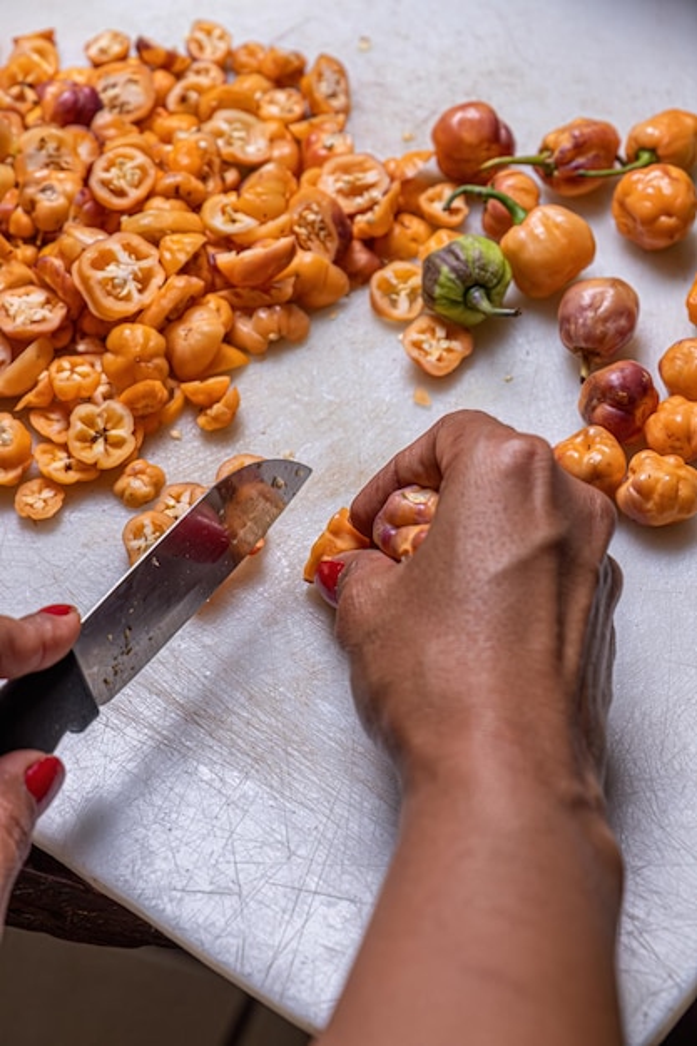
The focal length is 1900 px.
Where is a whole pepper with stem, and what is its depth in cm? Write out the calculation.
Position in the image: (540, 243)
Edges: (460, 186), (577, 273)
Size in pixels = √((577 - 460)² + (273 - 186)²) = 146 px
Actual size ≈ 5.0 cm
Distance from the camera = focal length × actual size / size in pixels = 1900 × 5.0 / 146 = 65.1 cm
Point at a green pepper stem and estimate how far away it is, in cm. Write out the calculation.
Position in the image: (490, 196)
Edges: (453, 191), (529, 211)
Size in pixels = √((529 - 453)² + (211 - 191)²) = 79 px
Actual size ≈ 2.7 cm
Distance from the camera = focal length × actual size / size in pixels = 1900 × 2.7 / 79 = 64.9 cm
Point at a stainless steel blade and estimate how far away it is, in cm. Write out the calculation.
Position in the image: (181, 572)
Edges: (86, 679), (286, 462)
Size in pixels = √((286 - 86)² + (679 - 462)²) = 295 px
Actual size ≈ 9.0 cm
Distance from the camera = focal length × actual size / size in pixels = 1900 × 9.0 / 295 = 58.0 cm
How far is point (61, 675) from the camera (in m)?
0.548
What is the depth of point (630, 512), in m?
0.609
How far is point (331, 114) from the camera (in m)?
0.716
